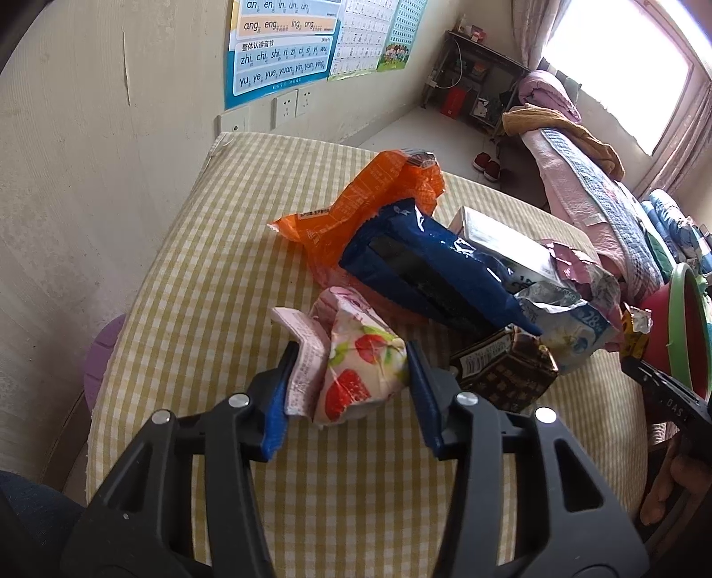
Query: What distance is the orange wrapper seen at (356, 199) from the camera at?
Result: 0.168 m
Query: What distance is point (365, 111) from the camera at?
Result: 1.063 m
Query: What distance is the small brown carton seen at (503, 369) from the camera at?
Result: 0.116 m
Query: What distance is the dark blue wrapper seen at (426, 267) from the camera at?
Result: 0.140 m
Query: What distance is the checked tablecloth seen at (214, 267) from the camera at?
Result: 0.165 m
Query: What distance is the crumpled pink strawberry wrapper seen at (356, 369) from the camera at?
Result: 0.097 m
